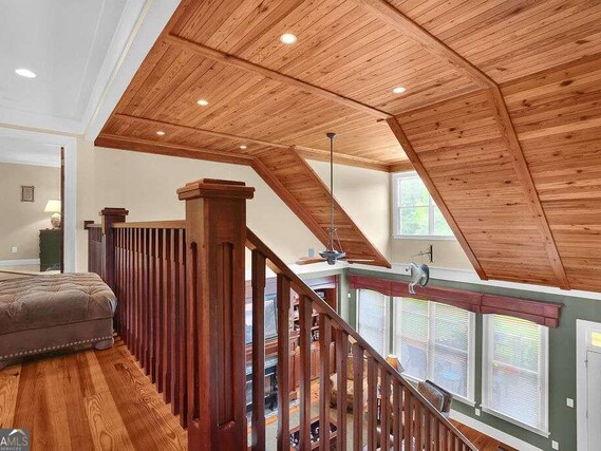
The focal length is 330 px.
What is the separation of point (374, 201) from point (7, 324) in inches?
227

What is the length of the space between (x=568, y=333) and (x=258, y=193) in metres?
5.36

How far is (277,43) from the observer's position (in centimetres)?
226

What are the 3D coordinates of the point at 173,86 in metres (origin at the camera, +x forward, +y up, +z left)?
(2.95, 1.25, 1.14)

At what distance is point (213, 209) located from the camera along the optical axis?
41.0 inches

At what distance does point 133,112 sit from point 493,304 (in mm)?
5961

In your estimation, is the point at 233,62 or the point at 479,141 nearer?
the point at 233,62

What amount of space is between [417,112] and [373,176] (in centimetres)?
303

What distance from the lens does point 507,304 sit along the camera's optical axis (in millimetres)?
5346

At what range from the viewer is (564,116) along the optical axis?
2840mm

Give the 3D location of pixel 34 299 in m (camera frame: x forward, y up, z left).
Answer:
(2.00, -0.45, 1.62)

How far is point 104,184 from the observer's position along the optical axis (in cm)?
450

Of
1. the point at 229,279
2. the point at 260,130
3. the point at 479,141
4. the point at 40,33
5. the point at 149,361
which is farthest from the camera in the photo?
the point at 260,130

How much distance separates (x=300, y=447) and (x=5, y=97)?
14.5ft

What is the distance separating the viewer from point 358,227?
248 inches

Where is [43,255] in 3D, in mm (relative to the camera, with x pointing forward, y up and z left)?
(6728, -605, 5251)

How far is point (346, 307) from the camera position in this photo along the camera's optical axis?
26.1 feet

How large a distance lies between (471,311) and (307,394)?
537 centimetres

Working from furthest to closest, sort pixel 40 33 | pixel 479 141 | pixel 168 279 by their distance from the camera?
pixel 479 141, pixel 40 33, pixel 168 279

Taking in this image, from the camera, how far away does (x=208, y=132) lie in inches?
173

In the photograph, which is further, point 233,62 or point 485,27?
point 233,62

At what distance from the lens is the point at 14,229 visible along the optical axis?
702 centimetres

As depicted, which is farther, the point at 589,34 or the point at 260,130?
the point at 260,130
